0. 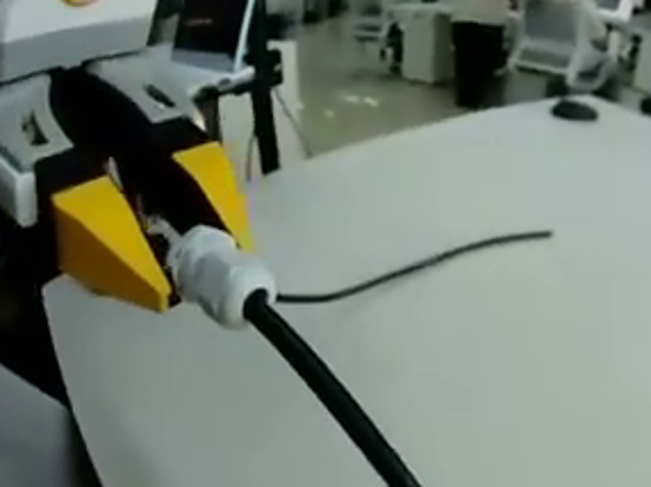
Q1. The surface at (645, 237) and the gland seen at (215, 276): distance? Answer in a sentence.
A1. The distance of the surface at (645, 237) from the gland seen at (215, 276) is about 521 millimetres.

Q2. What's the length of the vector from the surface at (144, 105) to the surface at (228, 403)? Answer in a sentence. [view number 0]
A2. The direct distance between the surface at (144, 105) and the surface at (228, 403) works out to 224 millimetres.

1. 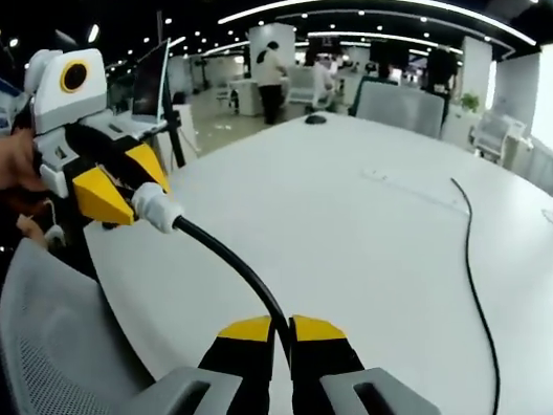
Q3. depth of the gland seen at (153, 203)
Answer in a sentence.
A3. In this image, the depth of the gland seen at (153, 203) is roughly 108 millimetres.

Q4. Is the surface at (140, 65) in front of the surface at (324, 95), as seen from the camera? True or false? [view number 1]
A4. True.

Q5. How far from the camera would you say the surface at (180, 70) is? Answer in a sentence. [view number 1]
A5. The surface at (180, 70) sits 4467 millimetres from the camera.

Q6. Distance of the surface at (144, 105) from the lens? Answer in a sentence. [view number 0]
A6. The distance from the camera to the surface at (144, 105) is 175 millimetres.

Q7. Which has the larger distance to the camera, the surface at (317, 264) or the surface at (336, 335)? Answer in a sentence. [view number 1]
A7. Between the surface at (336, 335) and the surface at (317, 264), the one that lies farther from the camera is the surface at (317, 264).

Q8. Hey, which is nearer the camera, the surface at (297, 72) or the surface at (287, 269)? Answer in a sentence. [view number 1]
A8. Looking at the surface at (297, 72) and the surface at (287, 269), the camera sits closer to the surface at (287, 269).

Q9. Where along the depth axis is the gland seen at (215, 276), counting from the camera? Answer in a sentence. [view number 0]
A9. Relative to the camera, the gland seen at (215, 276) sits at a depth of 120 millimetres.

